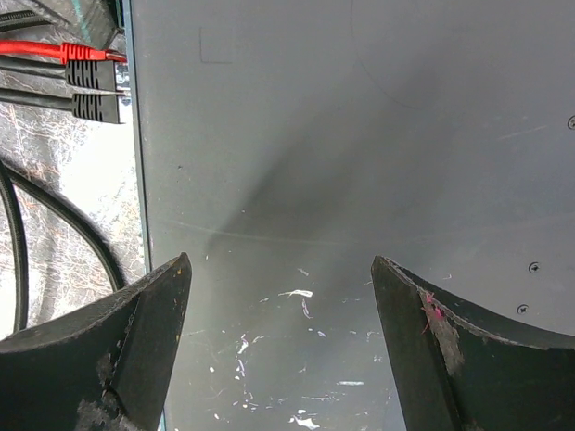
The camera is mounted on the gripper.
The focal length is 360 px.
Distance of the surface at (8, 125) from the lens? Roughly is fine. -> The camera is 19 cm from the surface at (8, 125).
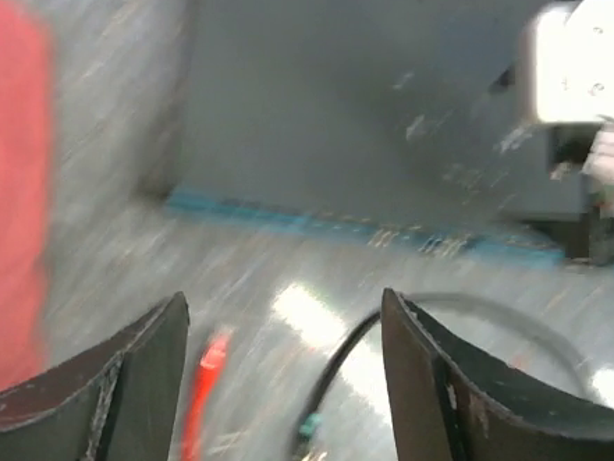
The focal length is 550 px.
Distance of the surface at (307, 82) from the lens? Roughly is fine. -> The camera is 38 cm from the surface at (307, 82).
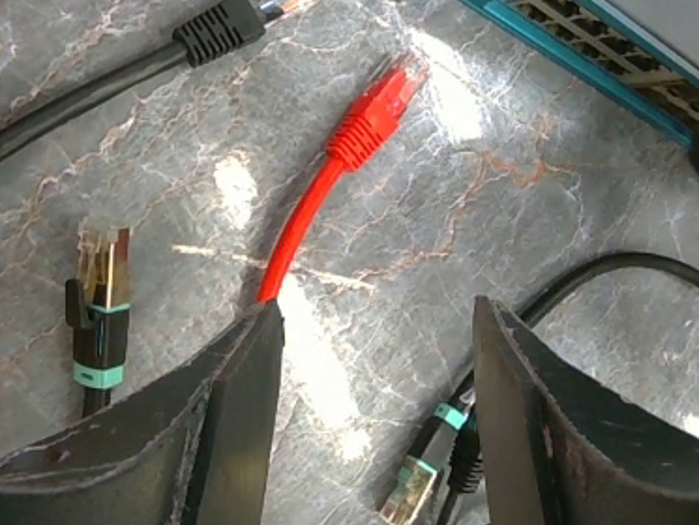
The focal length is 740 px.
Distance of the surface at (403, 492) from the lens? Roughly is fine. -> The camera is 24 cm from the surface at (403, 492).
